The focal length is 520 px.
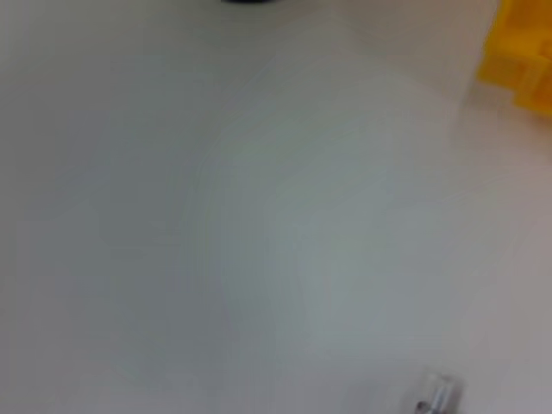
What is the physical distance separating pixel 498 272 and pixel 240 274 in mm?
94

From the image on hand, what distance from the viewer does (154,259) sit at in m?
0.207

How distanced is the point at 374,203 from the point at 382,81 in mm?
49

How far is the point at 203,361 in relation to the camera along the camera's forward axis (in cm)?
19.7

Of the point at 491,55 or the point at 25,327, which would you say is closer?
the point at 491,55

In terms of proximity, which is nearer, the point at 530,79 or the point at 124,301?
the point at 530,79

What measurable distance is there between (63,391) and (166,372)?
0.136ft

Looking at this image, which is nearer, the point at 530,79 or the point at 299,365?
the point at 530,79

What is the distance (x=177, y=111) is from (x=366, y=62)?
0.079 m

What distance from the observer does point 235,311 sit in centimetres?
19.9

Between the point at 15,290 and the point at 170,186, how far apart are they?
0.075 m

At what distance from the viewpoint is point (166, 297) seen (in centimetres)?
20.4

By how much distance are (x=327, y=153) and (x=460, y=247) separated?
0.061 metres

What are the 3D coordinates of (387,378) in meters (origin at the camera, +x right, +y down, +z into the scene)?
(0.038, 0.061, 0.187)

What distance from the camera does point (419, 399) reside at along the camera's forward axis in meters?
0.181

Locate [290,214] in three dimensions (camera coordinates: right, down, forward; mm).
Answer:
(3, 2, 202)

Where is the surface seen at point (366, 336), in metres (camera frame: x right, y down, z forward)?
(0.031, 0.047, 0.190)

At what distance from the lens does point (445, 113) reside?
0.201m

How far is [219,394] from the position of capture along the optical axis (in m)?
0.194

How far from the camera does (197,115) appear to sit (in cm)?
21.5

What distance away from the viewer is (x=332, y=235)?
0.198 metres
